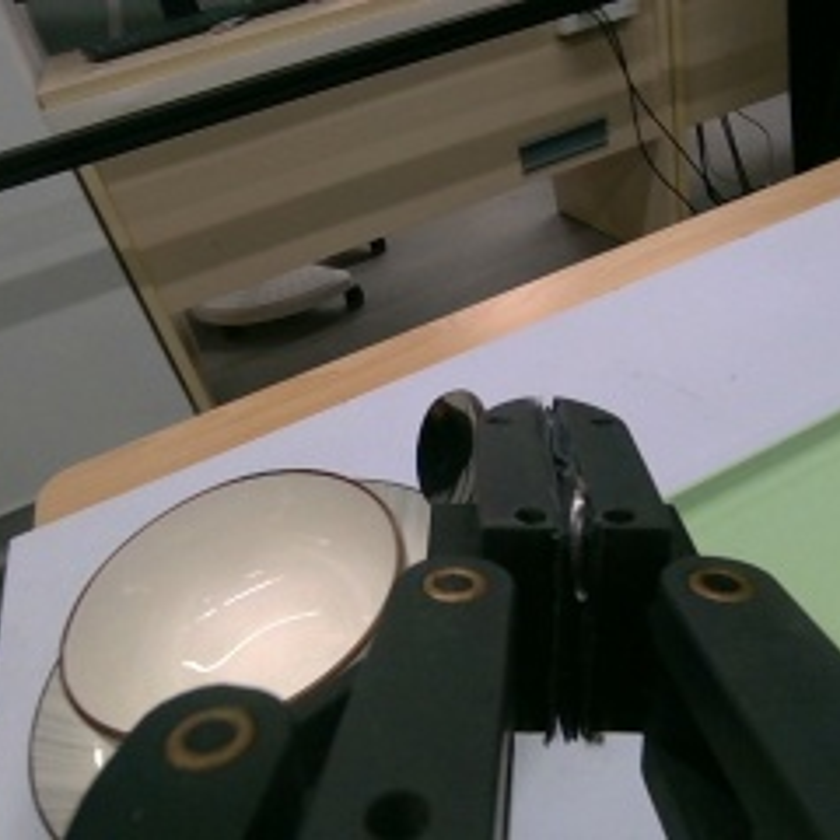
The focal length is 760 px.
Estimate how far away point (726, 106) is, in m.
1.660
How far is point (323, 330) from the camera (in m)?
1.887
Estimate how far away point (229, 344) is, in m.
1.935
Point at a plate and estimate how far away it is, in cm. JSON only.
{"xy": [236, 596], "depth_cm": 29.1}
